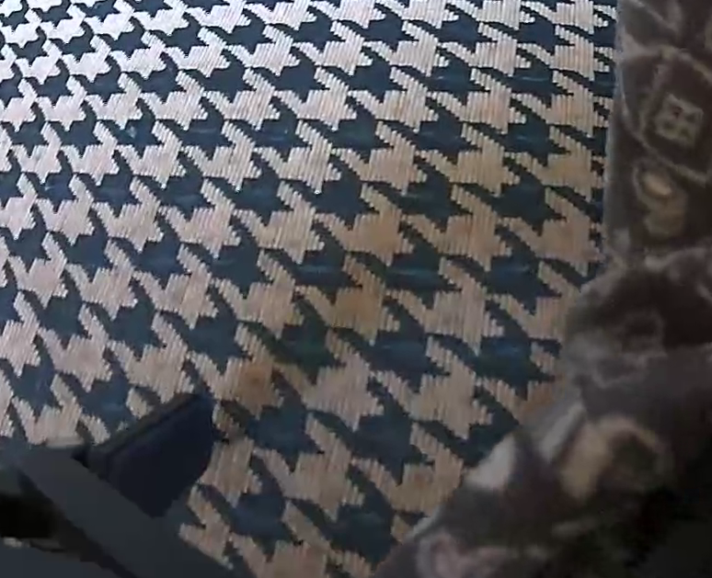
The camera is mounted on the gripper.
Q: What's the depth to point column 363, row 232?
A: 7.0 in
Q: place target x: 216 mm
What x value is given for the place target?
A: 216 mm
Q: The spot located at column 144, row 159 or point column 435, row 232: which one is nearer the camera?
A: Point column 435, row 232
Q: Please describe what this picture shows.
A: A close view of a woven surface with a dark blue and beige houndstooth pattern, with dark patterned brown material on the right and a dark gripper part at the lower left.
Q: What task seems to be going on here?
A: Unclear, possibly handling fabric
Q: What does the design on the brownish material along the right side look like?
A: It has lighter, rounded shapes and outlines on a dark brown background.
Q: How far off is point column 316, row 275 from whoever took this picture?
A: 6.9 in
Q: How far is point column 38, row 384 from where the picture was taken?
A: 6.7 in
